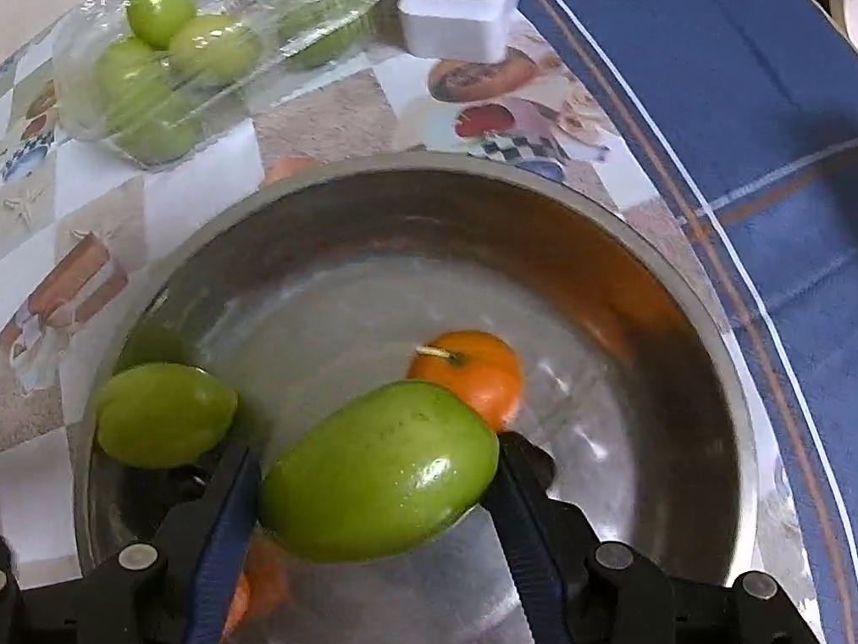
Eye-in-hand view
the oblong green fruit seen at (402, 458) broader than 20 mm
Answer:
yes
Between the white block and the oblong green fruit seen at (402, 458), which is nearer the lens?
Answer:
oblong green fruit
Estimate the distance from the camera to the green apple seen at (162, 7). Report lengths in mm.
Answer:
242
